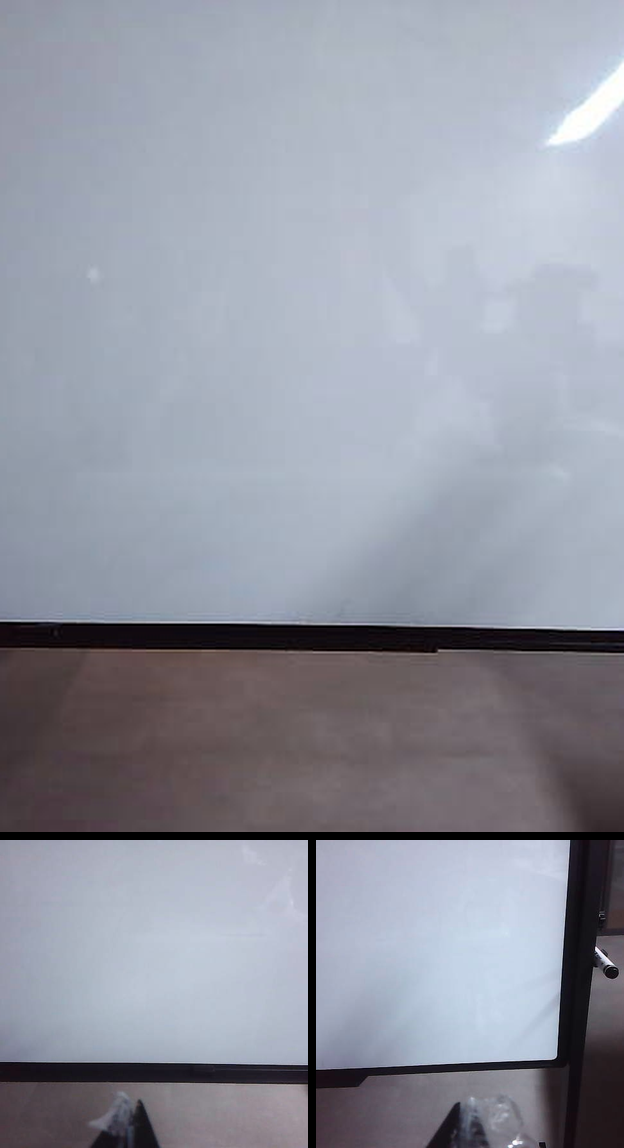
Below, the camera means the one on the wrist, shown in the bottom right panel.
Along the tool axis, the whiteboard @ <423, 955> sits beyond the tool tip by 29.6 centimetres.
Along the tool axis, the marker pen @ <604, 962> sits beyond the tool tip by 26.4 centimetres.
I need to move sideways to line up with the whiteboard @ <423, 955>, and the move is 8.9 centimetres left.
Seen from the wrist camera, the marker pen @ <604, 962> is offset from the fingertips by 14.0 centimetres right.
